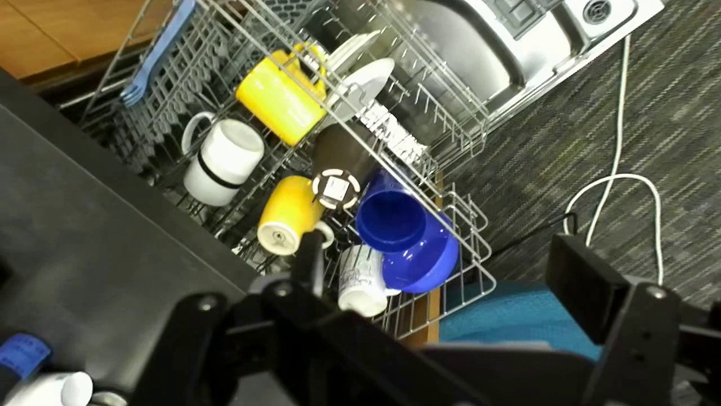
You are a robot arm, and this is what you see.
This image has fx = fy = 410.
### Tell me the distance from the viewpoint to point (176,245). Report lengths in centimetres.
44.2 cm

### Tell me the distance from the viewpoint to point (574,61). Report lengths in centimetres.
84.3 cm

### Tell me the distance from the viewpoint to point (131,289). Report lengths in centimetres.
49.7 cm

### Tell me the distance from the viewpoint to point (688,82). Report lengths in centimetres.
105.5 cm

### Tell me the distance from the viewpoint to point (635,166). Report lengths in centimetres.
117.4 cm

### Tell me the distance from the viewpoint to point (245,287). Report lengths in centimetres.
46.8 cm

